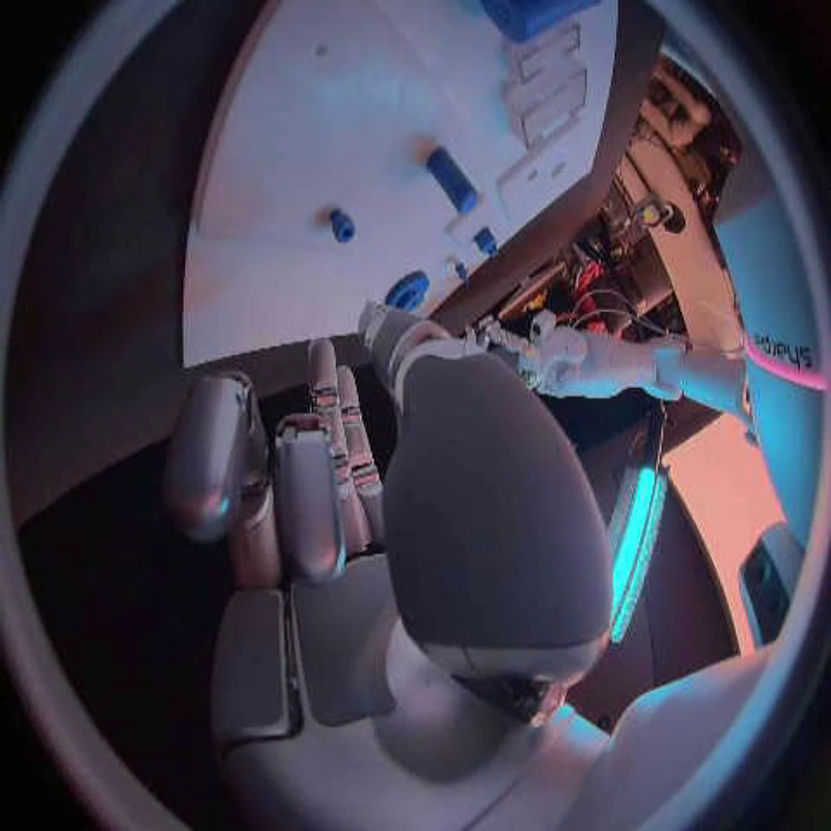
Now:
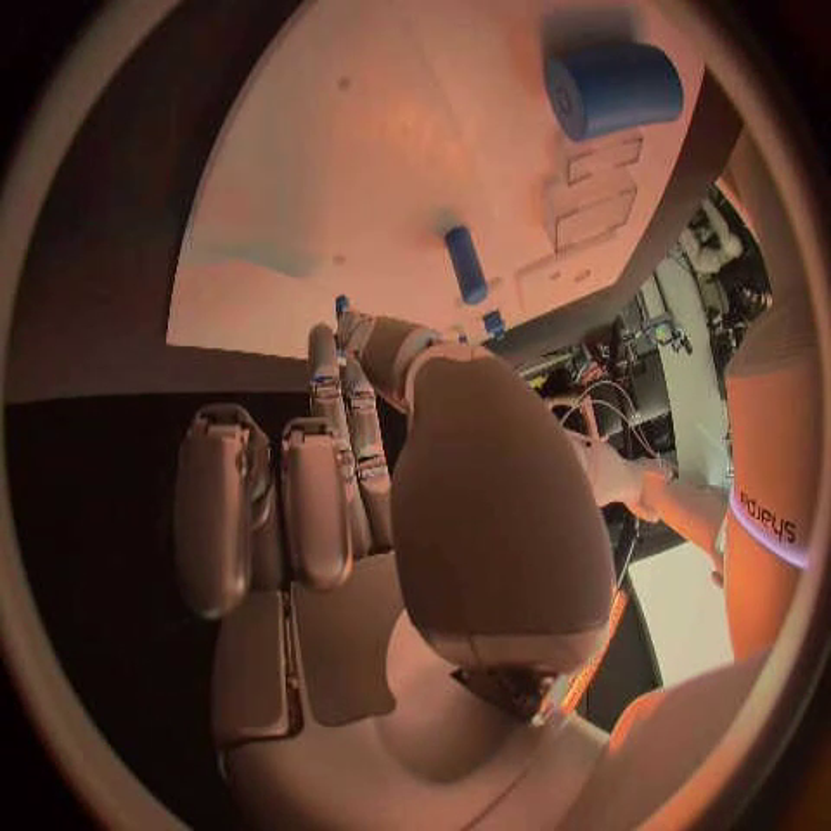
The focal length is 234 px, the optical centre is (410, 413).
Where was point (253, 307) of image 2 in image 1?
[263, 292]
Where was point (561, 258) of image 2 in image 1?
[535, 156]
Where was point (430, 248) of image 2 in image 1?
[416, 178]
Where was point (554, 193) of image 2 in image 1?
[514, 94]
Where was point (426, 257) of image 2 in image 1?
[415, 187]
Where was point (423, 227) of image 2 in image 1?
[407, 160]
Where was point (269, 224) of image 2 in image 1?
[270, 196]
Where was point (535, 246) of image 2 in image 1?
[509, 150]
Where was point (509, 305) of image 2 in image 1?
[497, 218]
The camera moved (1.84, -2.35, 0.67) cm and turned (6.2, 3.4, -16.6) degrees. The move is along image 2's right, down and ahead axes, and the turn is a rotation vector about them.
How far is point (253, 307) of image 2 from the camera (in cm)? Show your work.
In image 1: (263, 292)
Lens distortion: too large to triangulate
Depth ≈ 13.8 cm
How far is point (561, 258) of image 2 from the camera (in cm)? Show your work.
In image 1: (535, 156)
Lens distortion: too large to triangulate
Depth ≈ 17.8 cm
